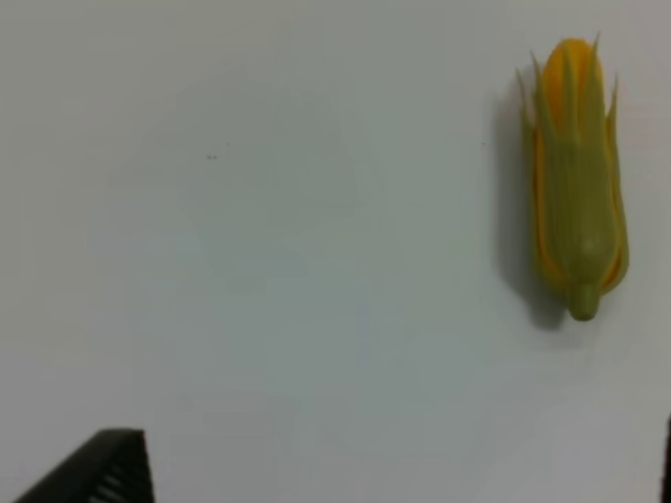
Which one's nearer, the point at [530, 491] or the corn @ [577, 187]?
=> point at [530, 491]
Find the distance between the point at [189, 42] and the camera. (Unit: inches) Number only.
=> 22.6
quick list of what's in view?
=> Corn, pale surface, dark gripper parts
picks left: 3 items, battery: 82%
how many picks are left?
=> There are 3 items left to pick.
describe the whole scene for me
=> A toy-like ear of corn with green husks lies on a plain, pale surface toward the upper right. Dark gripper parts show at the lower left corner and the right edge. The rest of the surface is mostly bare, with a few tiny dark specks.
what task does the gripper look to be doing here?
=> Probably approaching an object to pick up
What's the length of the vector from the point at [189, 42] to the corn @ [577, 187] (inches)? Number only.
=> 11.1
